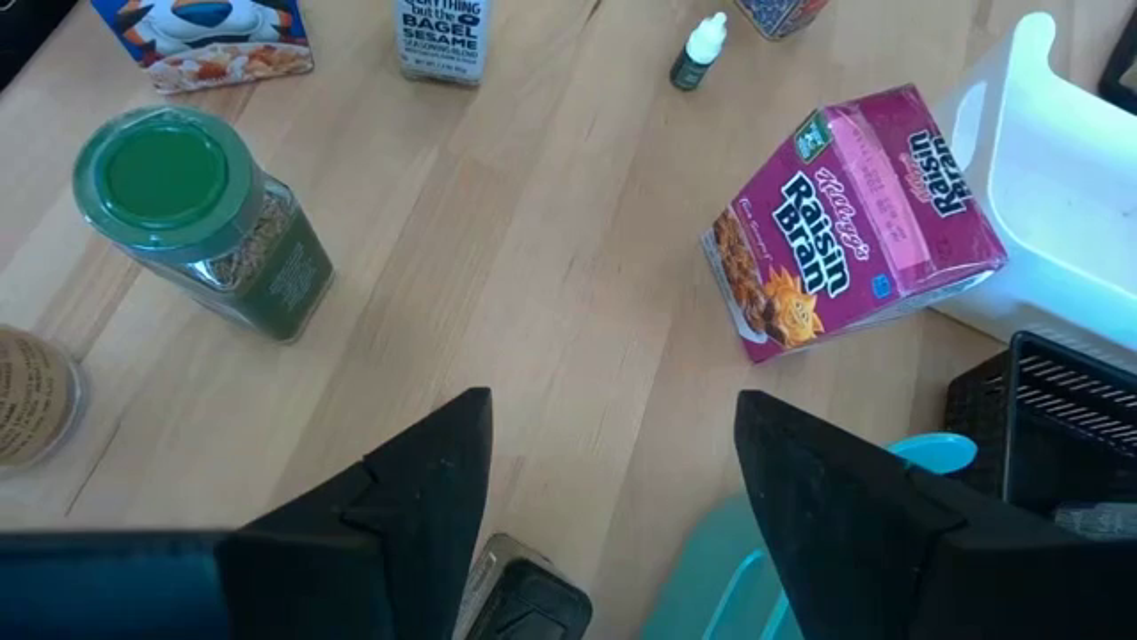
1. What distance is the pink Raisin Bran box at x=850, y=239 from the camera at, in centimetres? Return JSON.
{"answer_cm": 19.7}
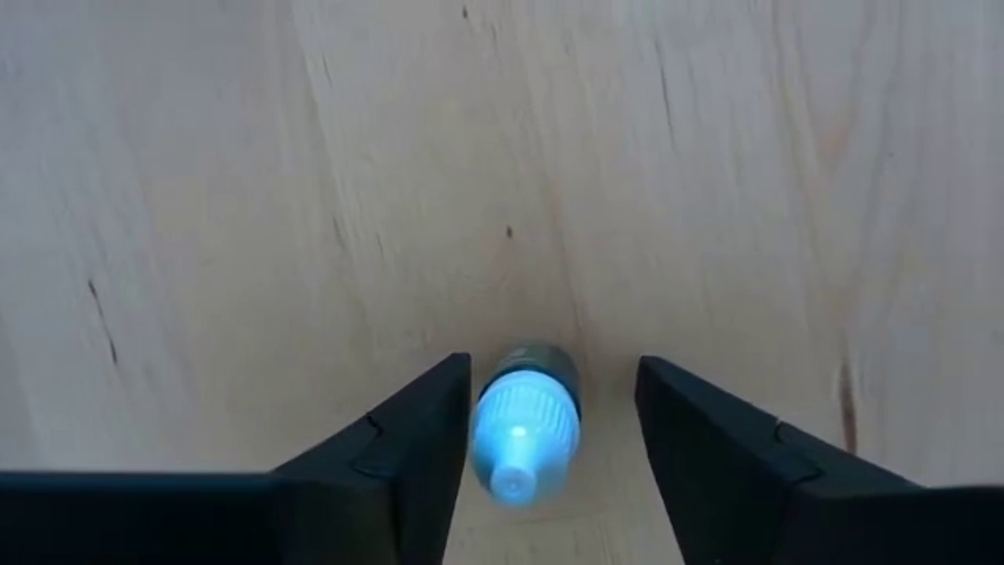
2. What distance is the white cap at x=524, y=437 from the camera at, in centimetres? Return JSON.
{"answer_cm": 7.1}
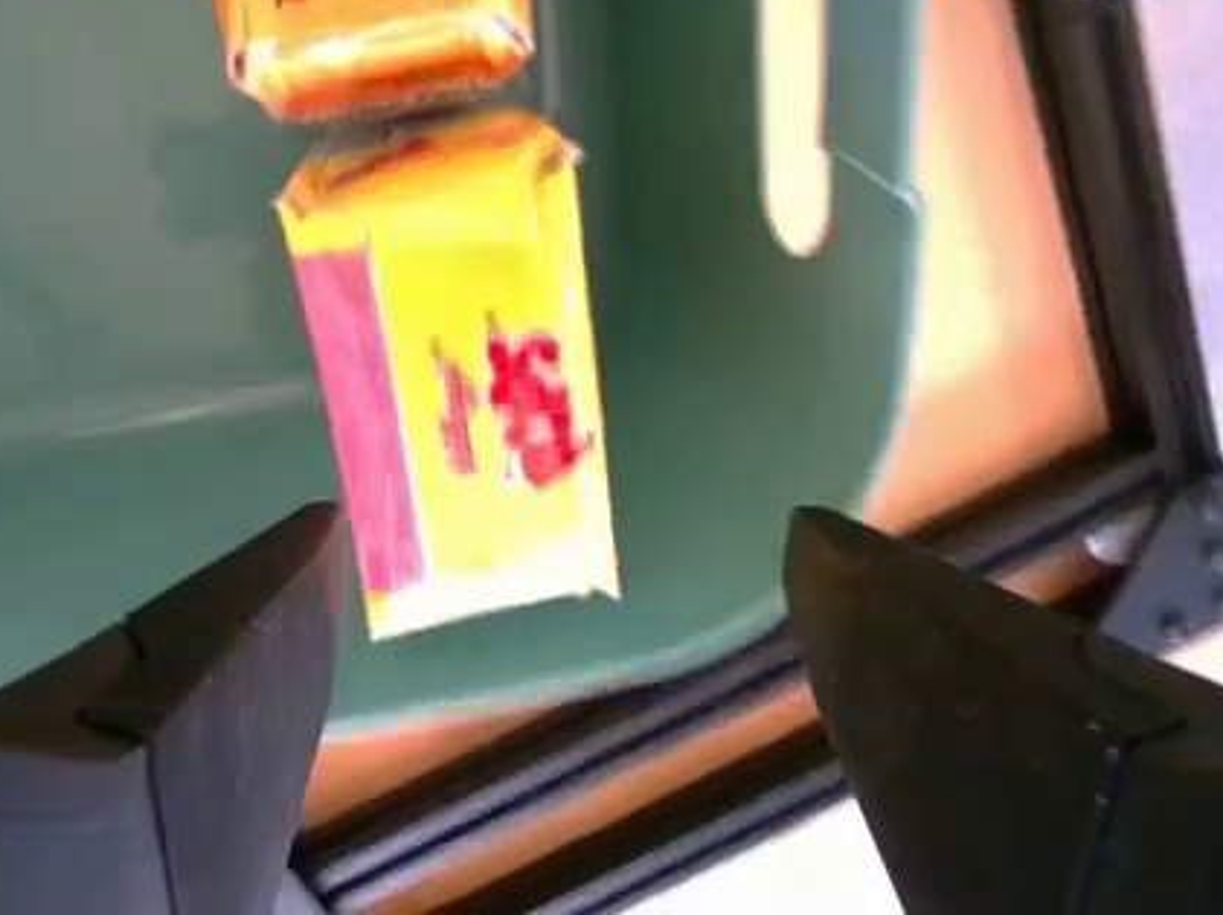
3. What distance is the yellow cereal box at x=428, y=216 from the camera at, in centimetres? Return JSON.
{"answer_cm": 12.0}
